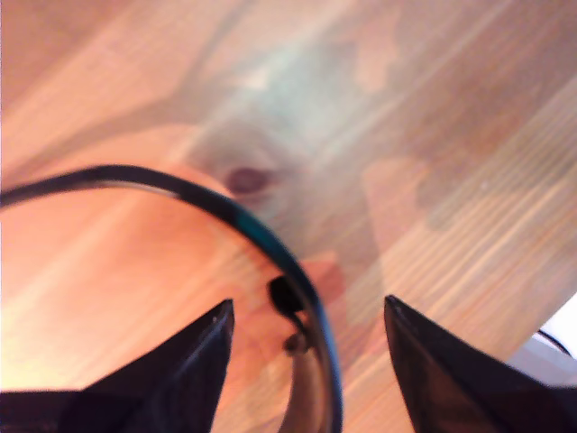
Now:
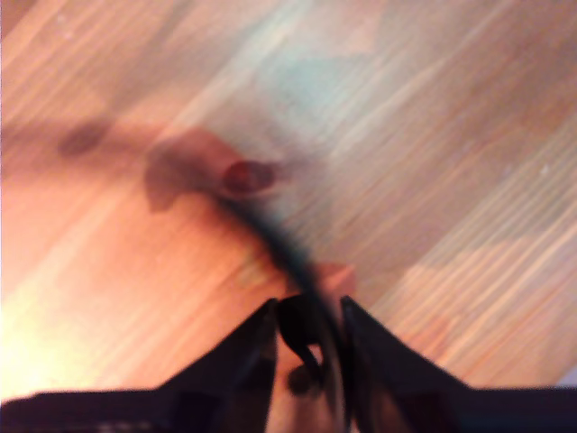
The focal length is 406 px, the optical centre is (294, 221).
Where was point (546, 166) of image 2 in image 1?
[485, 182]
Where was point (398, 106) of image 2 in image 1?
[366, 130]
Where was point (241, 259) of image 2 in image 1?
[237, 247]
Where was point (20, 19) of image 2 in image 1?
[75, 50]
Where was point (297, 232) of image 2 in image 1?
[283, 227]
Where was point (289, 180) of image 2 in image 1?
[279, 185]
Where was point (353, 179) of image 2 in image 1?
[330, 186]
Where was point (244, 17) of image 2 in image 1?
[249, 58]
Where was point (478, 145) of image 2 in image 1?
[430, 163]
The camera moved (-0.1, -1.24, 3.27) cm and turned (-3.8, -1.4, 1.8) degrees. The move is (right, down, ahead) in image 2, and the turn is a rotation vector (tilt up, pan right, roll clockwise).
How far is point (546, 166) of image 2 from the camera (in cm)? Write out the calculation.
In image 1: (485, 182)
Lens distortion: small
Without the rotation = (485, 182) rotated by (3.8, 1.4, -1.8) degrees = (497, 148)
Parallax in x = 497 − 546 = -49 px
Pixels from centre = 497 − 294 = 203 px
Depth = (focal length × move right − pixels from centre × move ahead) ÷ parallax = (406 × (-0.1) − 203 × 3.27) ÷ (-49) = (-40.6 − 663.81) ÷ (-49) = -704.41 ÷ (-49) = 14.4 cm
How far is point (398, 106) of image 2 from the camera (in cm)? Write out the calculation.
In image 1: (366, 130)
Lens distortion: small
Without the rotation = (366, 130) rotated by (3.8, 1.4, -1.8) degrees = (374, 98)
Parallax in x = 374 − 398 = -24 px
Pixels from centre = 374 − 294 = 80 px
Depth = (focal length × move right − pixels from centre × move ahead) ÷ parallax = (406 × (-0.1) − 80 × 3.27) ÷ (-24) = (-40.6 − 261.6) ÷ (-24) = -302.2 ÷ (-24) = 12.6 cm
